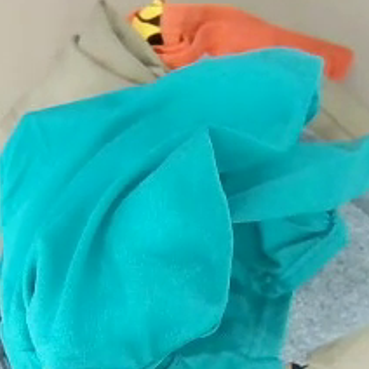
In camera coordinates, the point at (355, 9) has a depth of 0.487 metres.
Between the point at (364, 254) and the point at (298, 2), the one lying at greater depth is the point at (298, 2).
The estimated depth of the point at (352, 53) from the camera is 0.480 metres.
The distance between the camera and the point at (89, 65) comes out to 0.432 metres.
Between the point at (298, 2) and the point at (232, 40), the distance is 0.080 metres.
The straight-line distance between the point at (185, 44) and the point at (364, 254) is 0.187 metres.
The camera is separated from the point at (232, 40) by 0.458 metres.
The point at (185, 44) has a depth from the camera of 0.432 metres.
